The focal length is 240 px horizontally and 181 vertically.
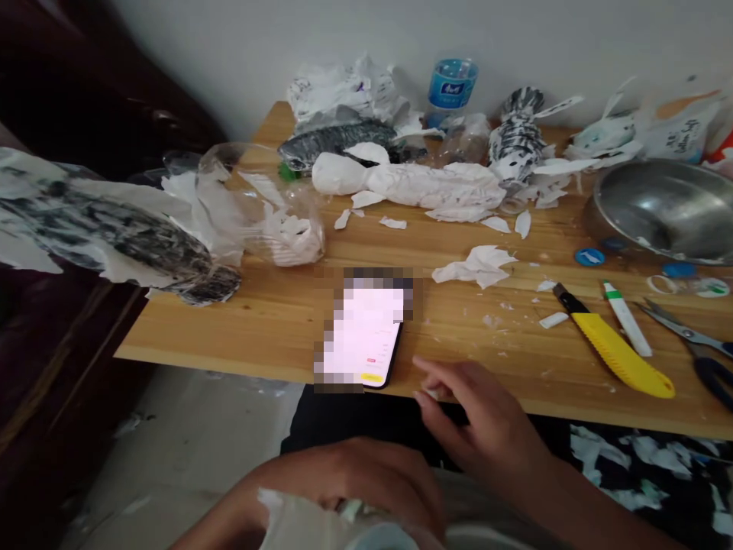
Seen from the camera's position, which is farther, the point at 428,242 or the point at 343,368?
the point at 428,242

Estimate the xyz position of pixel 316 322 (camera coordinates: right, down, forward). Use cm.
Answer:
(-5.1, 6.6, 25.5)

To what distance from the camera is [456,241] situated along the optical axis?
1.054 feet

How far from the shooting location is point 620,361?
9.38 inches

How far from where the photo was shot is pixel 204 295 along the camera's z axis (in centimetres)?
28.2

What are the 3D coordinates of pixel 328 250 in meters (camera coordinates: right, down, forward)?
(-0.049, -0.044, 0.326)

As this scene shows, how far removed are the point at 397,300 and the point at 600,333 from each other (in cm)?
22.7

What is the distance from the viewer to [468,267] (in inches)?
11.16

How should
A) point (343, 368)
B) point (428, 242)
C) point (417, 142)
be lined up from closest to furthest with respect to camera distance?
1. point (343, 368)
2. point (428, 242)
3. point (417, 142)

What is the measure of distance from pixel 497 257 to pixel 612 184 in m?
0.232

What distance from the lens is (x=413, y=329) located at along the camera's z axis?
0.280 m

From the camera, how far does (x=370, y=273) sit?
31.7cm

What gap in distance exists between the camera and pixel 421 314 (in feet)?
0.939

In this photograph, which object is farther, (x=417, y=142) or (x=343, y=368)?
(x=417, y=142)

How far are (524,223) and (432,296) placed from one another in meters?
0.194

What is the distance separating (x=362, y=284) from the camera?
329 millimetres

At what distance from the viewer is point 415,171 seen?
0.957 ft

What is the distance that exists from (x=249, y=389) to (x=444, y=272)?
900mm

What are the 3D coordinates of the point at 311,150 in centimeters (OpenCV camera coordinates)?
(-7.3, -22.2, 32.9)

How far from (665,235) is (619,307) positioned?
0.174 m

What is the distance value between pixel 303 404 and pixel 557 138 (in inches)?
28.89

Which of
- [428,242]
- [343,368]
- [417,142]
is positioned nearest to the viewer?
[343,368]
